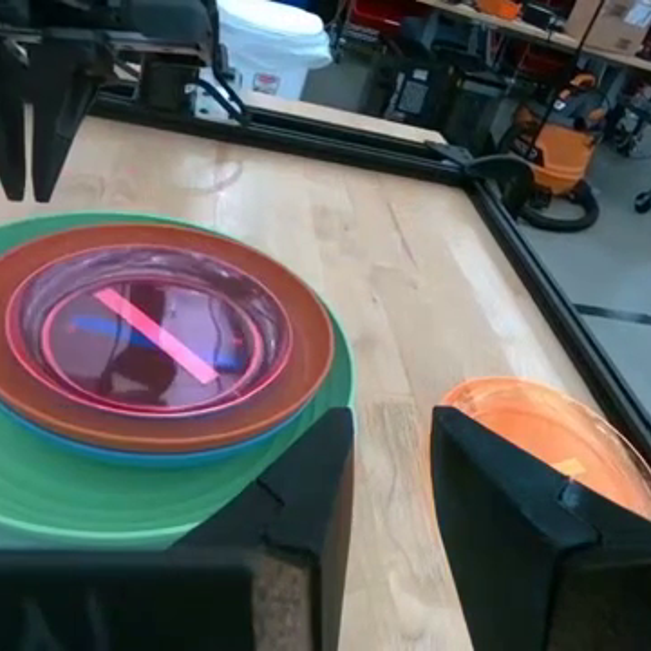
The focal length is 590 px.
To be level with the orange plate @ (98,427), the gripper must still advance 12.6 centimeters.
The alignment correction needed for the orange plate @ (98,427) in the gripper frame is 11.2 centimeters left and 7.3 centimeters down.
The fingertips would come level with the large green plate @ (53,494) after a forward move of 12.5 centimeters.
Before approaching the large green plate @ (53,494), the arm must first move 13.8 centimeters left and 10.8 centimeters down.
